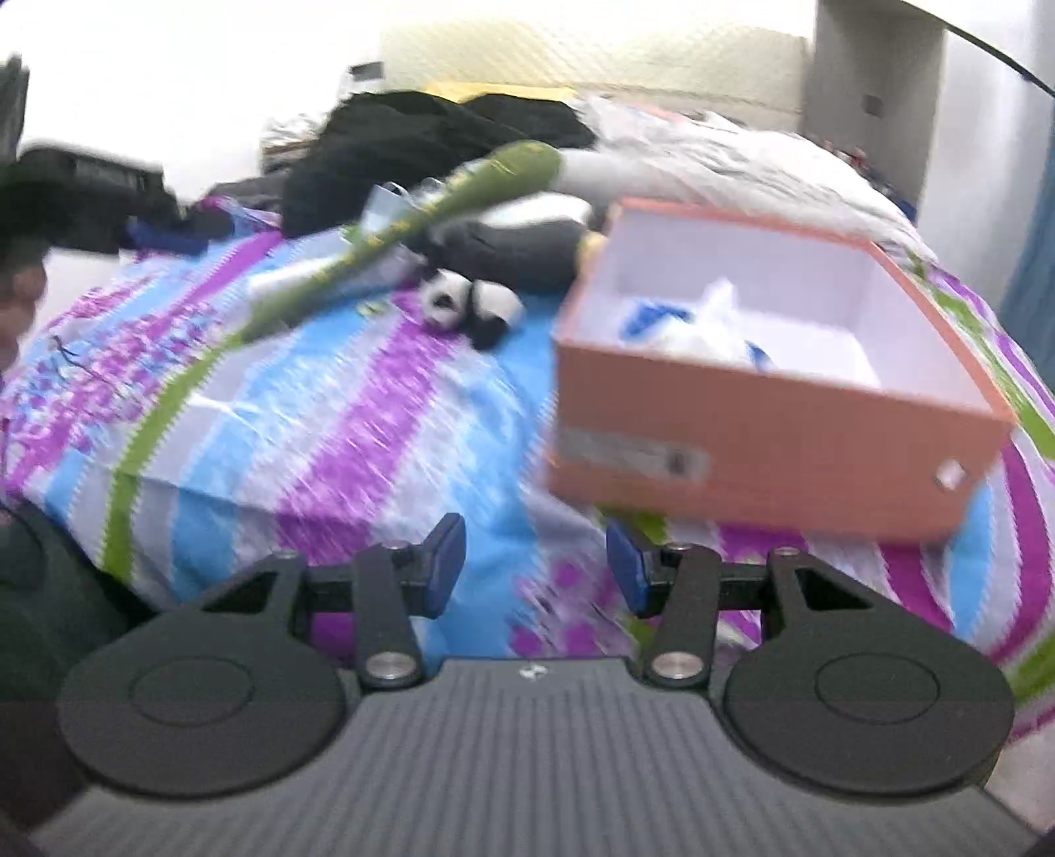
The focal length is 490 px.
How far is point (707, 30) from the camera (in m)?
1.471
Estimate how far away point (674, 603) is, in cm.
7.3
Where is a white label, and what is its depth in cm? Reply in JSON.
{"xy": [653, 459], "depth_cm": 28.4}
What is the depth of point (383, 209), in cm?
54.3
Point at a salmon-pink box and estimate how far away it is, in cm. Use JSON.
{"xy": [874, 424], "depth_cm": 22.9}
